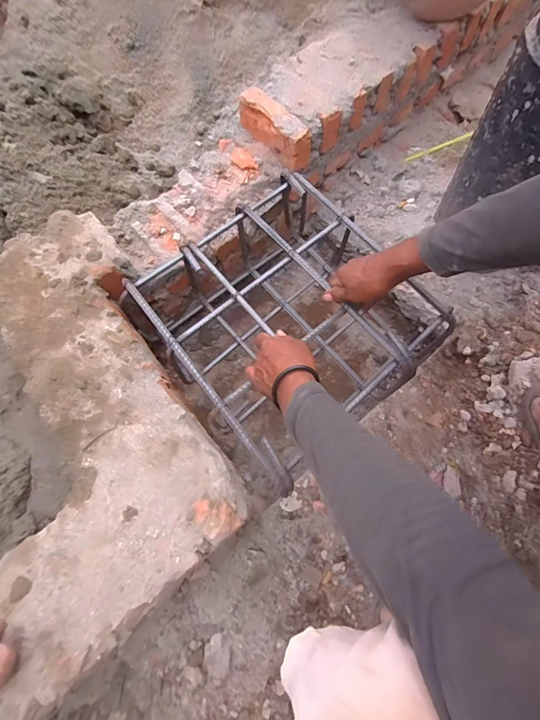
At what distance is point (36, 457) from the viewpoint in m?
0.691

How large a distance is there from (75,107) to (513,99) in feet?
3.015

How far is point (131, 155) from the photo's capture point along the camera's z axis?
36.19 inches

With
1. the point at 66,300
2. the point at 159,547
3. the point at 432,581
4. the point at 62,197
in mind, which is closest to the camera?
the point at 432,581

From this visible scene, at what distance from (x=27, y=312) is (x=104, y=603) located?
1.296ft

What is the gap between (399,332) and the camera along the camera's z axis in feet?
2.702

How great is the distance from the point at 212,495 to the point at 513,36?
1.210 meters

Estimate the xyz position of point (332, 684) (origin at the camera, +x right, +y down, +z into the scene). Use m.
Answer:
(0.039, 0.197, 0.229)

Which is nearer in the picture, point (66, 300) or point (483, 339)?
point (66, 300)

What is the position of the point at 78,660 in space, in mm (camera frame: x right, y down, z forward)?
(-199, 313, 405)

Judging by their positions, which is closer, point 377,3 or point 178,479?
point 178,479

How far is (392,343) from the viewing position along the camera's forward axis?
53.7 centimetres

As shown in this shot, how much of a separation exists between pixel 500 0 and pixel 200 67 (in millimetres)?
672

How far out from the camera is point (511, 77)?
45.8 centimetres

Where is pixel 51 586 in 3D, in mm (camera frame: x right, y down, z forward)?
(-240, 250, 429)

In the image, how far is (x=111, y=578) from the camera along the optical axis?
43.2cm

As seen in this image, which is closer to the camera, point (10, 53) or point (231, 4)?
point (231, 4)

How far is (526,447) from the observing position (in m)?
0.582

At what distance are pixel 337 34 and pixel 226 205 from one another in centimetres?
40.6

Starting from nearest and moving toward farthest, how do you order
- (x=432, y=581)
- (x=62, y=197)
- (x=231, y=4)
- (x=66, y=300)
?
1. (x=432, y=581)
2. (x=66, y=300)
3. (x=62, y=197)
4. (x=231, y=4)

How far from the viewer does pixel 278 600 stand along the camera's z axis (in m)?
0.555

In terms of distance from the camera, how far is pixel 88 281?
1.851 feet

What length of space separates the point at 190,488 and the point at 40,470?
38.6cm
